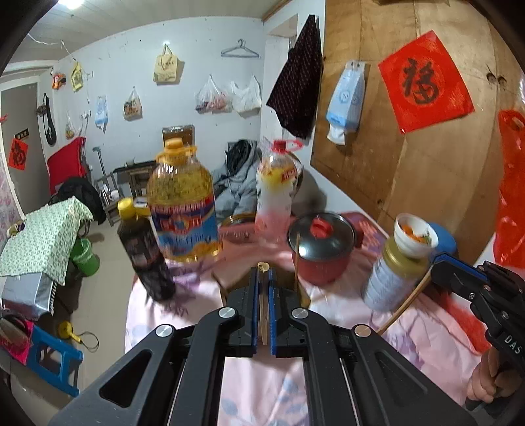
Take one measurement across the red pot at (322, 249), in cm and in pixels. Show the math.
Actual span ≈ 18.5 cm
Edges: (310, 213), (341, 276)
Span in the image = √((341 - 310)² + (276 - 213)²) = 70 px
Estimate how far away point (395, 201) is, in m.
0.671
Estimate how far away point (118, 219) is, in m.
1.865
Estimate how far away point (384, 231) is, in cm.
74.0
